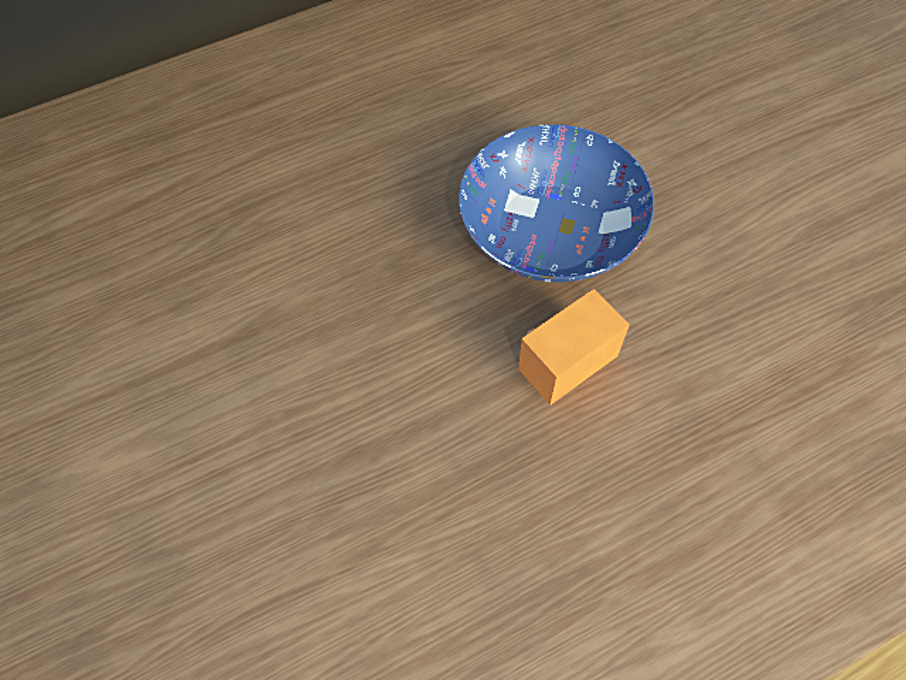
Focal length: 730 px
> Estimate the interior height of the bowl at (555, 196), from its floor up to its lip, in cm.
3.7
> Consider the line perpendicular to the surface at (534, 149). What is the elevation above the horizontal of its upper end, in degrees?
38
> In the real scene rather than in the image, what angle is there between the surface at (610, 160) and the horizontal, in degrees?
57
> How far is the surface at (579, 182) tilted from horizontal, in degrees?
38
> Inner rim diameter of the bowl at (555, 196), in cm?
14.2
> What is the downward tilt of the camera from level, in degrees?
62
